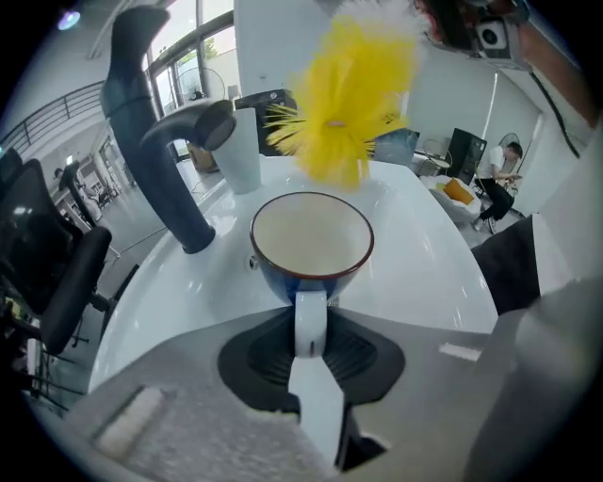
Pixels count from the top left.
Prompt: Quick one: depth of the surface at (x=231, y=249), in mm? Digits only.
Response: 146

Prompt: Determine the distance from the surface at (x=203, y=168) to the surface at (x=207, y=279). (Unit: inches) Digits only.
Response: 105

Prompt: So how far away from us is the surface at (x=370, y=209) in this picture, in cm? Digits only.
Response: 20

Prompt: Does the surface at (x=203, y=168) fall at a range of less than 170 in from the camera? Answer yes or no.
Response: yes

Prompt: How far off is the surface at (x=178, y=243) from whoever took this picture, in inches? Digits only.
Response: 6

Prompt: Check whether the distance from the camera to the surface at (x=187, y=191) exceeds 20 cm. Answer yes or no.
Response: no

